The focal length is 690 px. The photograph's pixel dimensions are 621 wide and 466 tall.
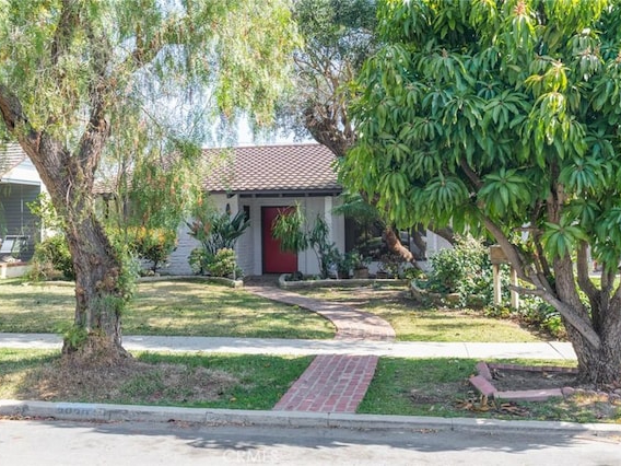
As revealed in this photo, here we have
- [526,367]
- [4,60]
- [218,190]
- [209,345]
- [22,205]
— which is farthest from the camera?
[22,205]

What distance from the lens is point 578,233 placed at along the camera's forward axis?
263 inches

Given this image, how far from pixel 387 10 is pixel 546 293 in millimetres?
3681

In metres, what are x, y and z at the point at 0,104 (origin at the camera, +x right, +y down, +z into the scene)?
(-3.67, -1.52, 8.06)

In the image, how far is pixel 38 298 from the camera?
54.3ft

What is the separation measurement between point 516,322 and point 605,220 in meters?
6.52

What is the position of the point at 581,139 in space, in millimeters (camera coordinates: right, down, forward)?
(2519, -870, 6436)

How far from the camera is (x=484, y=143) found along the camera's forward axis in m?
6.65

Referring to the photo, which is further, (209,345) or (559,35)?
(209,345)

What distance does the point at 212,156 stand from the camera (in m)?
8.39

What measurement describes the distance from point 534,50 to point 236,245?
1580 centimetres

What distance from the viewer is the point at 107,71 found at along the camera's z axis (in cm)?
786

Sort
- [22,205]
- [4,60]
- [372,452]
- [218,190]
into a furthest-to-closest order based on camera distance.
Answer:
[22,205] → [218,190] → [4,60] → [372,452]

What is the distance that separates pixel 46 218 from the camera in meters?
8.89

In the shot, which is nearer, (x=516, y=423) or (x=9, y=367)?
(x=516, y=423)

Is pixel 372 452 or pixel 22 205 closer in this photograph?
pixel 372 452

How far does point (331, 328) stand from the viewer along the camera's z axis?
40.7 ft

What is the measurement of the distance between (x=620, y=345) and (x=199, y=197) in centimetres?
512

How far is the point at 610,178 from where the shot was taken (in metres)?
6.44

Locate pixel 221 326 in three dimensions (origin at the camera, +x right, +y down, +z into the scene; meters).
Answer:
(-1.65, 1.73, 12.66)

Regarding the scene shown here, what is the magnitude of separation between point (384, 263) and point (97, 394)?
44.9 ft

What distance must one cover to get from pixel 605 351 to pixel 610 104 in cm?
285

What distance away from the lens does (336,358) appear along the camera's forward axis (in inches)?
389
